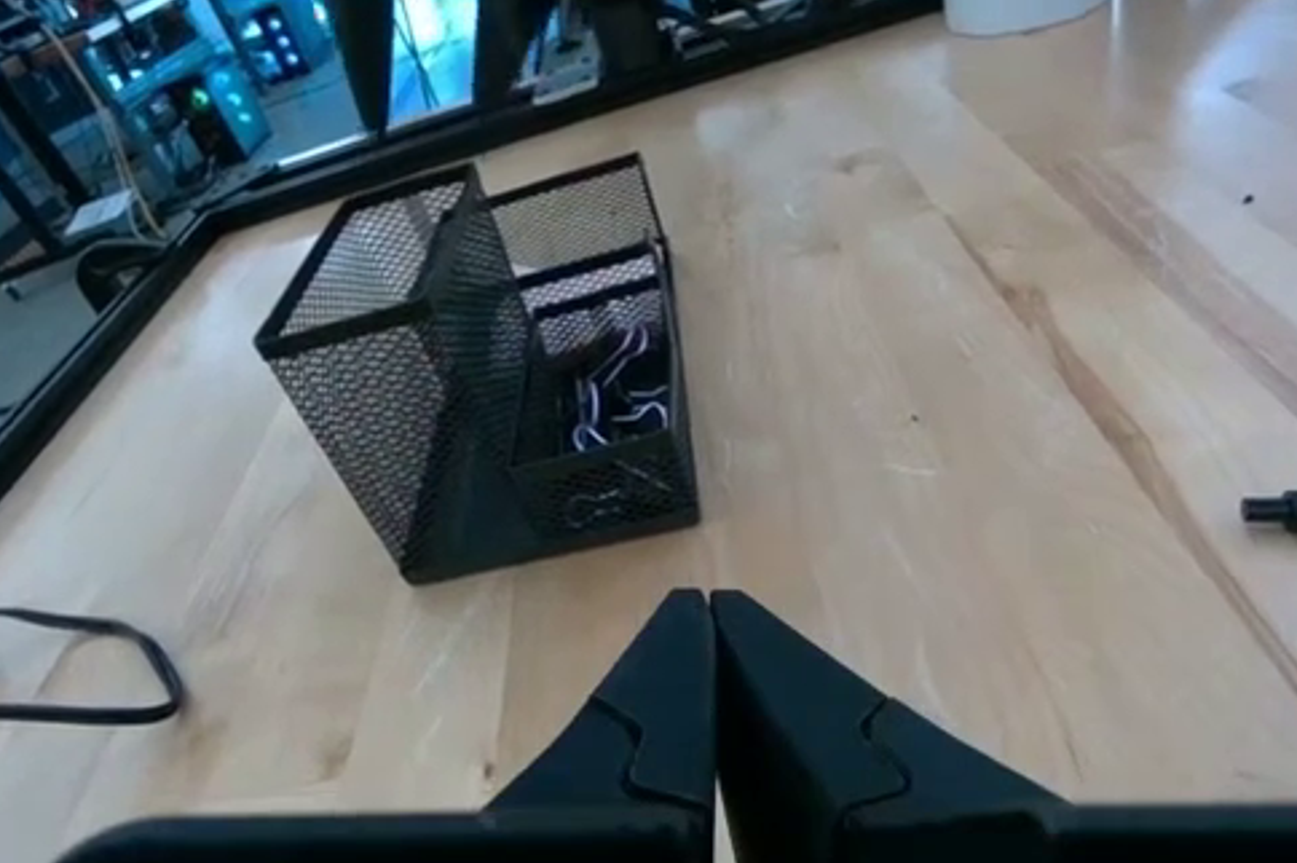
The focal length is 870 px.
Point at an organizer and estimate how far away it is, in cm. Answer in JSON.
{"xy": [462, 296], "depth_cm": 27.8}
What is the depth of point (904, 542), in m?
0.245
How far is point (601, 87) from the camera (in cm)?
62.4
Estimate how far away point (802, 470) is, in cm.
28.0
